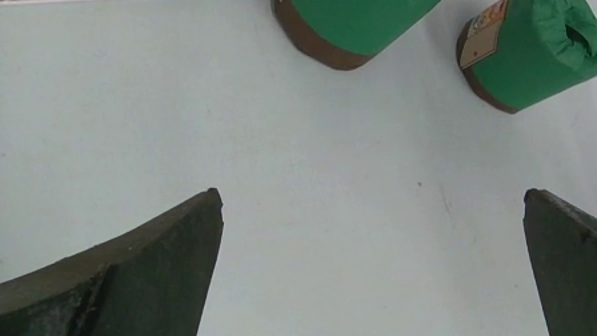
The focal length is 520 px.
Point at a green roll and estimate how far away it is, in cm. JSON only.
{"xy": [551, 43], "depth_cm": 48.1}
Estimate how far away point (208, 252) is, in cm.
13.8
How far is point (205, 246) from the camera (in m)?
0.135
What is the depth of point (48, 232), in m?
0.319
